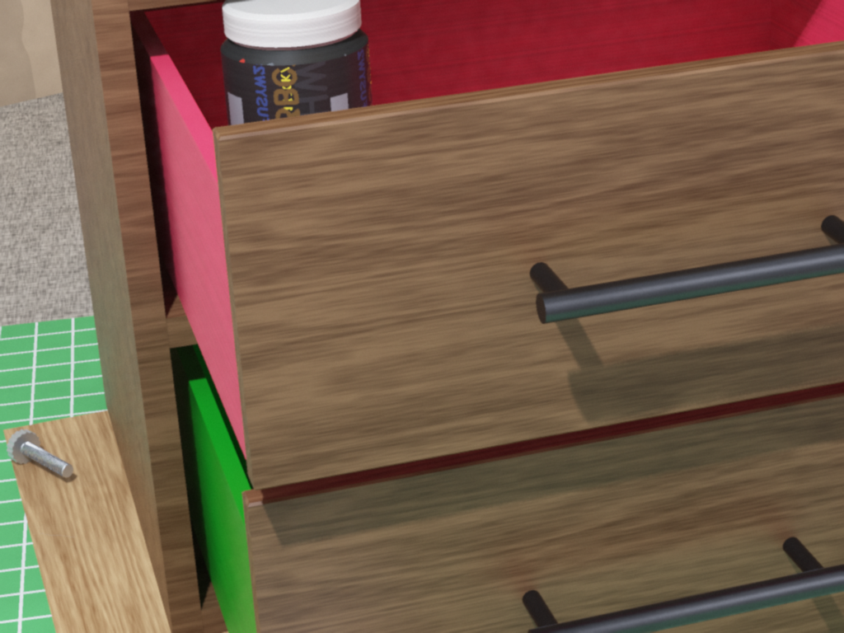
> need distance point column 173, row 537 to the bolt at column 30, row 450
Roughly 211 mm in a straight line.
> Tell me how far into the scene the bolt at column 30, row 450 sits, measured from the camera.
I'd say 1049 mm.
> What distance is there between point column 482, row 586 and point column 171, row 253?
~218 mm
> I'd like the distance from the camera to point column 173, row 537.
The depth is 869 mm.
